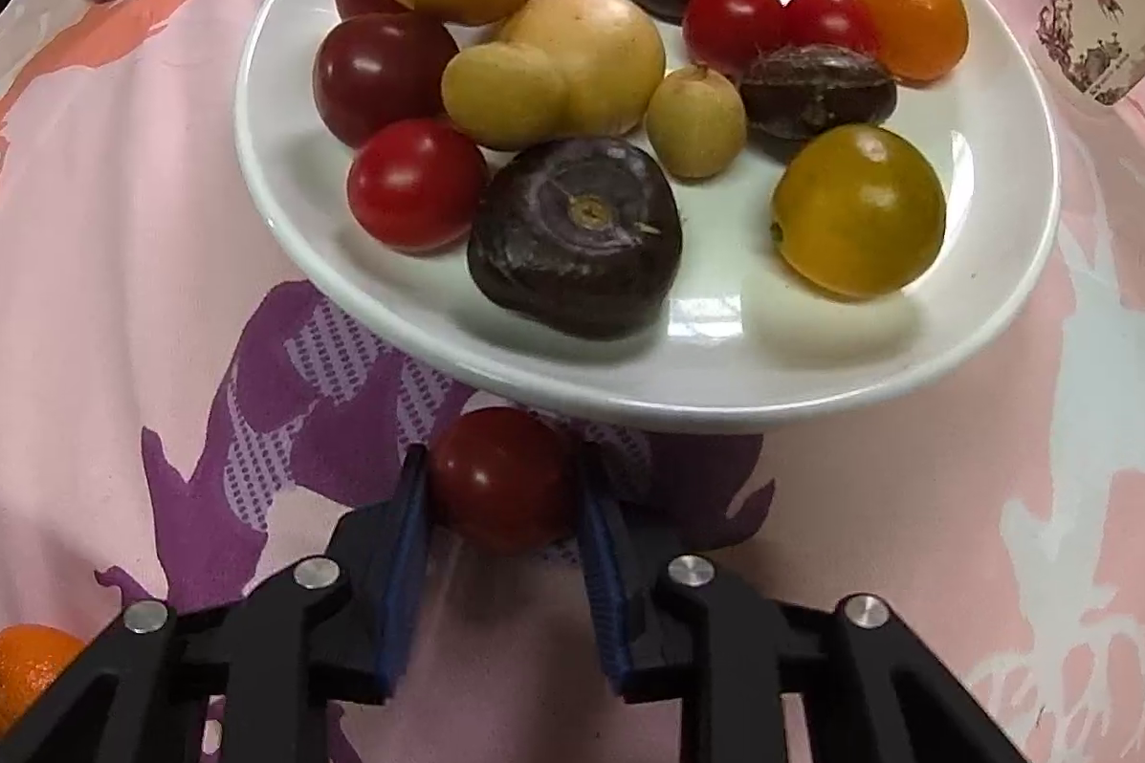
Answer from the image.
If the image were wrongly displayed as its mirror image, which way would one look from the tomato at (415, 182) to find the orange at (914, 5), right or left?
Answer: left
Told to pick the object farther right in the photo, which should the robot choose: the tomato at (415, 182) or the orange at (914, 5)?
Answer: the orange
